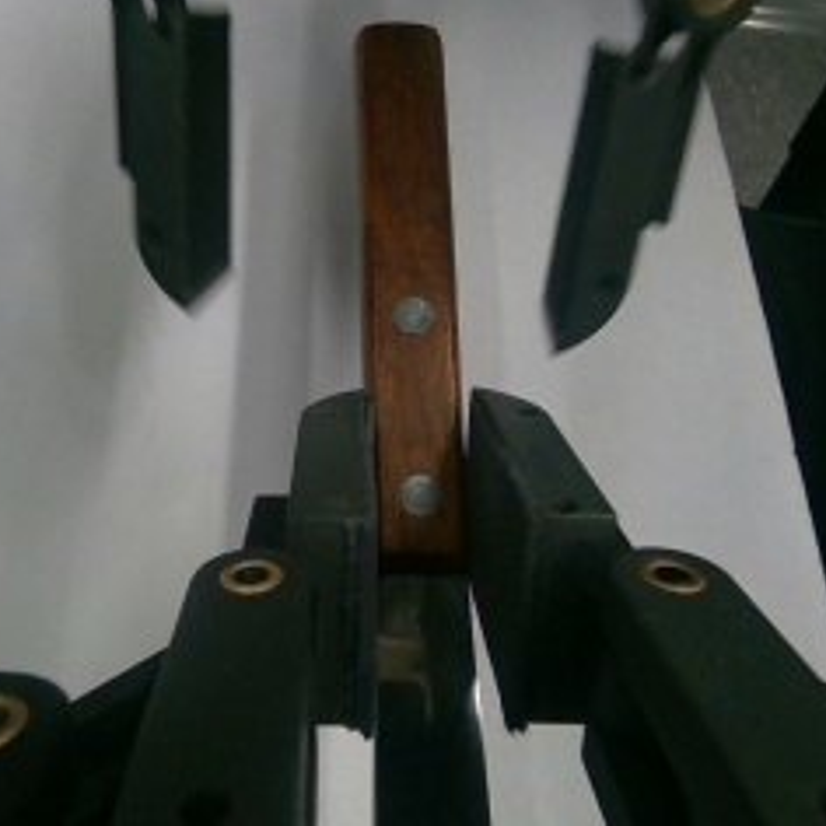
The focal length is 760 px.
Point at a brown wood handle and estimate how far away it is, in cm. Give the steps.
Location: (407, 327)
Opposite edges: (367, 298), (454, 296)
Apparent size = sqrt((454 - 367)**2 + (298 - 296)**2) = 87 px
Physical size ~ 1.1 cm
Depth = focal length * physical size / apparent size = 760 * 1.1 / 87 = 9.6 cm
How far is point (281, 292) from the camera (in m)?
0.181
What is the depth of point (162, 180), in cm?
10.4
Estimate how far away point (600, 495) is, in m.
0.074
